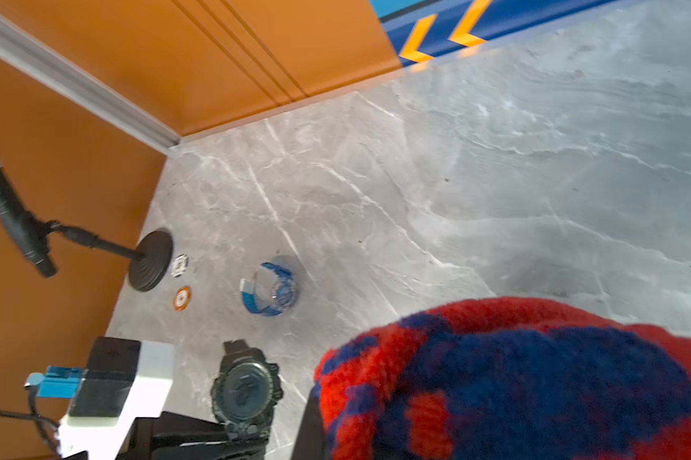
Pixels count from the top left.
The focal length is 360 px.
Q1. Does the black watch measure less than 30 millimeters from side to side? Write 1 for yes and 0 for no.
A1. 0

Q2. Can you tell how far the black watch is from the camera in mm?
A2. 283 millimeters

